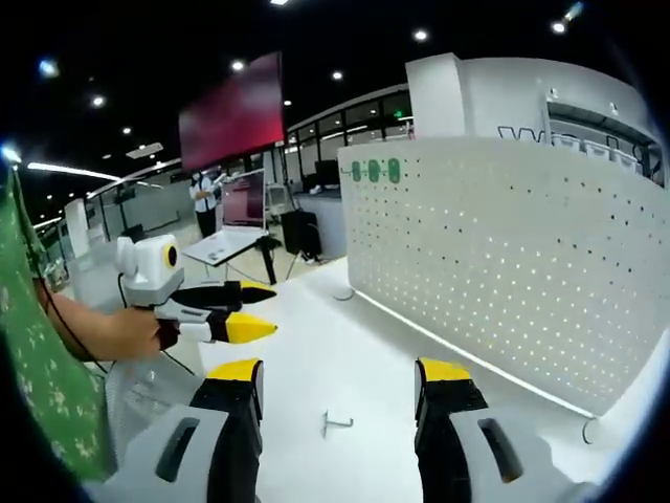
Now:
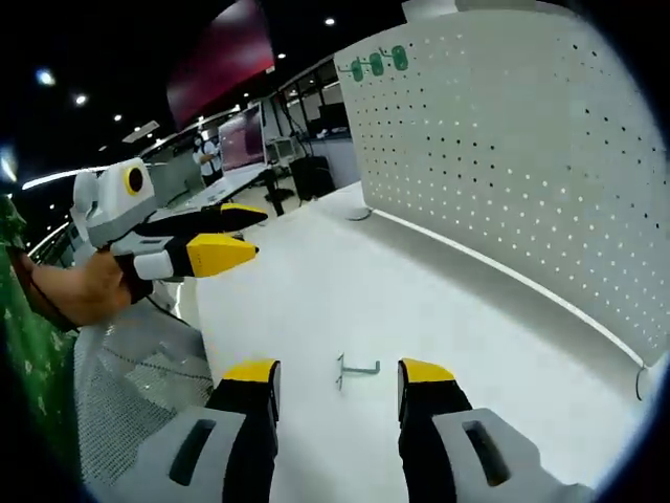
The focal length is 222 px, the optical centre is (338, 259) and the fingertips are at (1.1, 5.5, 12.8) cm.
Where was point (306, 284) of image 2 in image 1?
[298, 356]
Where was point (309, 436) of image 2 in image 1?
[299, 468]
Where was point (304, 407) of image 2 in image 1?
[295, 447]
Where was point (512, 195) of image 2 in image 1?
[494, 296]
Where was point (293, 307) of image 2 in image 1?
[287, 373]
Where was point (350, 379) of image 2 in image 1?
[332, 429]
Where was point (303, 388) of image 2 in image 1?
[294, 434]
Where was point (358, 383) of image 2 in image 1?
[338, 432]
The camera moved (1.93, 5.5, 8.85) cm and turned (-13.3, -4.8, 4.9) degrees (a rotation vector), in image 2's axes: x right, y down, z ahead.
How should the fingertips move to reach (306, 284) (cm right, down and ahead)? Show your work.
Match in image 1: (298, 356)
Lens distortion: too large to triangulate
Depth by eye ≈ 34.7 cm
Right of the camera ≈ -5.2 cm
Down from the camera ≈ 4.0 cm
From the fingertips = (right, down, depth) − fingertips = (-5.2, 4.0, 34.7) − (1.1, 5.5, 12.8) = (-6.3, -1.5, 21.9) cm
Would the fingertips close on that exact spot? no
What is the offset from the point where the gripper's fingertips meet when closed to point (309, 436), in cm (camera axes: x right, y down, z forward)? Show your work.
Match in image 1: (299, 468)
Lens distortion: too large to triangulate
Depth by eye ≈ 16.3 cm
Right of the camera ≈ -2.9 cm
Down from the camera ≈ 17.2 cm
From the fingertips = (right, down, depth) − fingertips = (-2.9, 17.2, 16.3) − (1.1, 5.5, 12.8) = (-4.0, 11.7, 3.5) cm
Would the fingertips close on that exact spot? no
